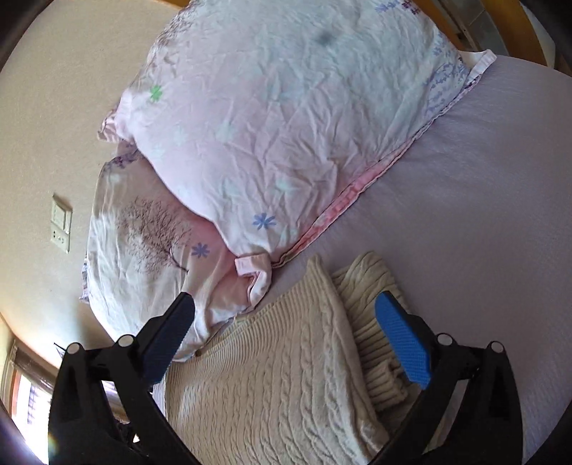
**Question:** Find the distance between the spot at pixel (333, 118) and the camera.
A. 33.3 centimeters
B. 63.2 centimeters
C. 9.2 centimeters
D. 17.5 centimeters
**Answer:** D.

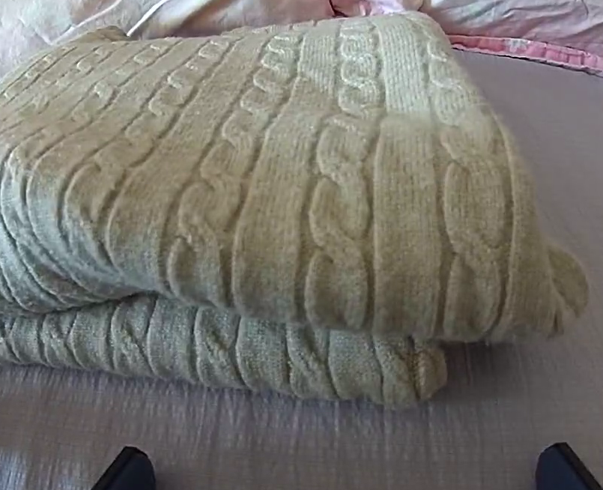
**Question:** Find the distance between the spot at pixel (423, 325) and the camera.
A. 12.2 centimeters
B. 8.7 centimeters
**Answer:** B.

